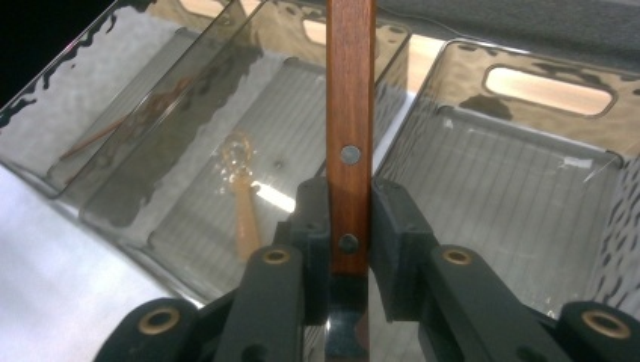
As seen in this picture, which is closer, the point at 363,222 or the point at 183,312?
the point at 183,312

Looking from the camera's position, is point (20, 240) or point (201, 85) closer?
point (201, 85)

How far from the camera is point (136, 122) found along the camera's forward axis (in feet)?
0.955

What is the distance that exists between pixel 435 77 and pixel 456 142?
0.067 meters

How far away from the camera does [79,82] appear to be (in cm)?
37.6

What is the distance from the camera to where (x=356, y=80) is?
0.084 meters

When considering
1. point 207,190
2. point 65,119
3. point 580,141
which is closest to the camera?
point 580,141

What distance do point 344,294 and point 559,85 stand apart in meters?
0.243

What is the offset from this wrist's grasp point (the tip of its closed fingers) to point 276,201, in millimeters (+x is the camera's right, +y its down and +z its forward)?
(-48, 12, 190)

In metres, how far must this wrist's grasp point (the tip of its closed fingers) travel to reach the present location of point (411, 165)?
0.192

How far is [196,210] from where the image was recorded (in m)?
0.316

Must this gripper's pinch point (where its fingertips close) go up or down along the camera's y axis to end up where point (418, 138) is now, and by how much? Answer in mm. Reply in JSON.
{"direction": "up", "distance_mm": 44}

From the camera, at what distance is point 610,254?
215mm

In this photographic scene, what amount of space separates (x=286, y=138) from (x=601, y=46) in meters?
1.290

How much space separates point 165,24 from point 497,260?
0.475m

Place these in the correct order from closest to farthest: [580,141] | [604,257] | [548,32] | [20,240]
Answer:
[604,257], [580,141], [20,240], [548,32]

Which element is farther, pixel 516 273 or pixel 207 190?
pixel 207 190

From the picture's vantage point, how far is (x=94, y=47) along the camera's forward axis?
0.375 metres

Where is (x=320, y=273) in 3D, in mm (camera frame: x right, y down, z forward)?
(0, 20, 71)

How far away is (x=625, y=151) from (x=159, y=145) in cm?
37.4

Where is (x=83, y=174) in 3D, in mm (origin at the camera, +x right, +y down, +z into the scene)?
(-194, -6, 268)

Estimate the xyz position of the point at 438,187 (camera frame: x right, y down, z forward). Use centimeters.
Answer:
(10.1, 0.6, 27.8)

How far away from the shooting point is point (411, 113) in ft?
0.748

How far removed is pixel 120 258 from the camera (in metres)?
0.311

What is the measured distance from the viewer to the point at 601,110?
235mm

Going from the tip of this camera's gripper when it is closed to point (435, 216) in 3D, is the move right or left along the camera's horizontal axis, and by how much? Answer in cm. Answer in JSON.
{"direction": "right", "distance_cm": 8.6}

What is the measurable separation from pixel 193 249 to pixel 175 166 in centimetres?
8.0
